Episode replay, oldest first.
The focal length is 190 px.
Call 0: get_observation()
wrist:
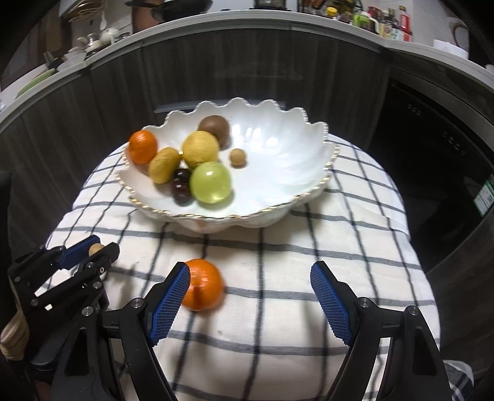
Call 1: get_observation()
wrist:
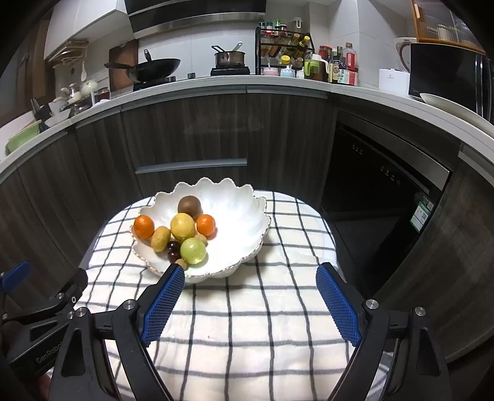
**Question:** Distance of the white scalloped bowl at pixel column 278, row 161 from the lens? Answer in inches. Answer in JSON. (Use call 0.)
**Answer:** {"estimate_in": 11.3}

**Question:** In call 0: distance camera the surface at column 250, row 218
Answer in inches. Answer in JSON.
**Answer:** {"estimate_in": 5.8}

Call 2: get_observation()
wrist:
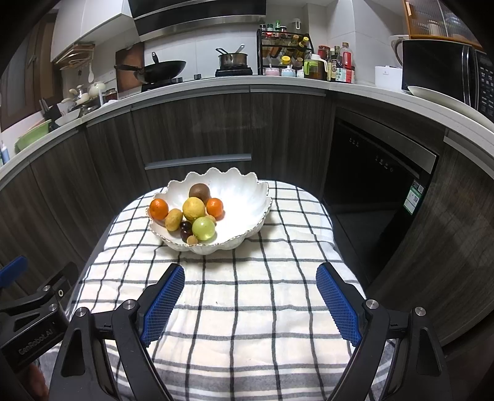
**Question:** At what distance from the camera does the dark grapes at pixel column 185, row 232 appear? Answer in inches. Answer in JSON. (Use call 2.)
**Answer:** {"estimate_in": 15.1}

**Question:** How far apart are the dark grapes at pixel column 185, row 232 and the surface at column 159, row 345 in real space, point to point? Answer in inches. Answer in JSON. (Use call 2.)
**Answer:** {"estimate_in": 9.1}

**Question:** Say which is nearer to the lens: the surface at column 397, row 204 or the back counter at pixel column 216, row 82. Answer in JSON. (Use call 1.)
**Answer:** {"estimate": "surface at column 397, row 204"}

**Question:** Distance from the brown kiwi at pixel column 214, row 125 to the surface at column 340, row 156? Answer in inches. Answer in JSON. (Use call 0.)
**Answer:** {"estimate_in": 8.9}

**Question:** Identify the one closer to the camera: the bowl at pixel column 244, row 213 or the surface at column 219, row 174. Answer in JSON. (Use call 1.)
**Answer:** {"estimate": "bowl at pixel column 244, row 213"}

